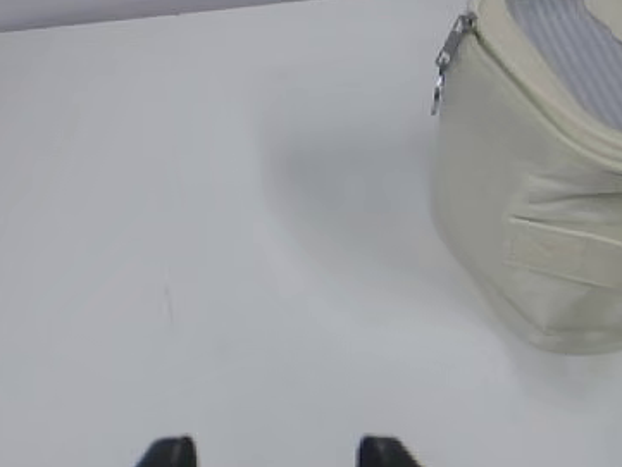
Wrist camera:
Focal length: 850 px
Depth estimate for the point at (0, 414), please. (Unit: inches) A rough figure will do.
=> Approx. 17 inches.
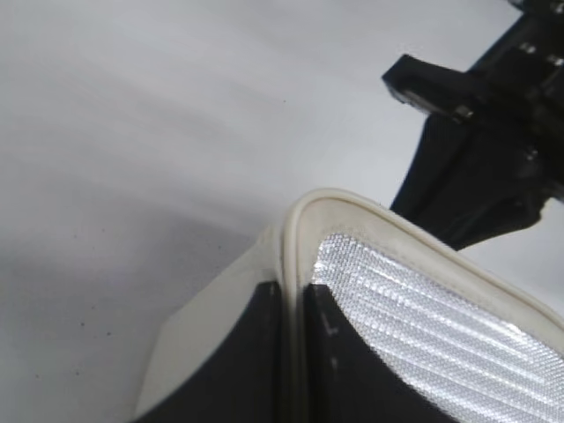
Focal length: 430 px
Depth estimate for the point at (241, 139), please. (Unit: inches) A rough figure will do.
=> Approx. 13 inches.
